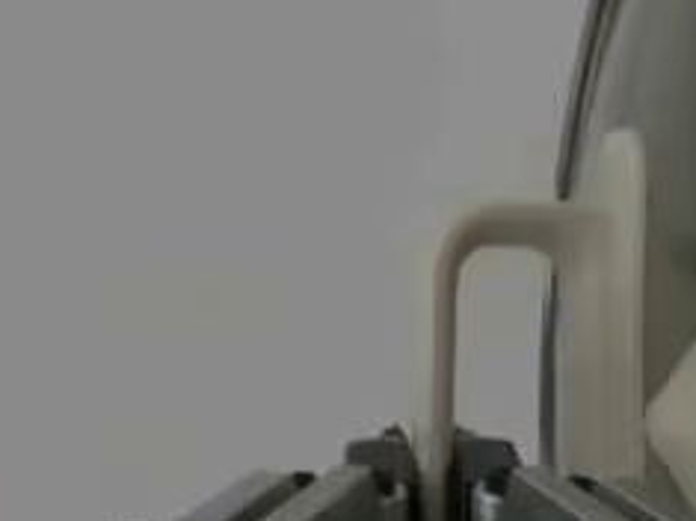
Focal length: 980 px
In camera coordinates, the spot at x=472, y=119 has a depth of 479 mm.
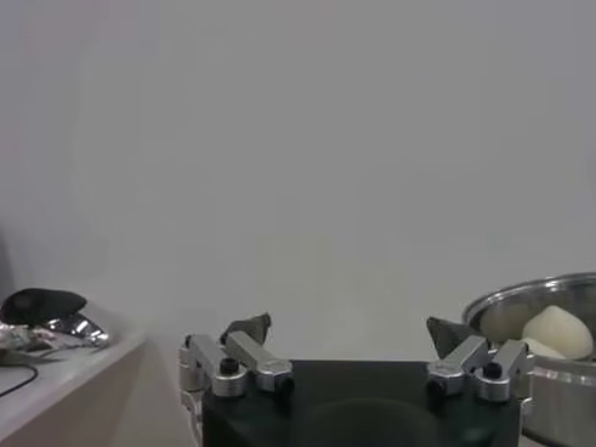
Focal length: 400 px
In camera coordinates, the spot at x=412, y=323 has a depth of 658 mm.
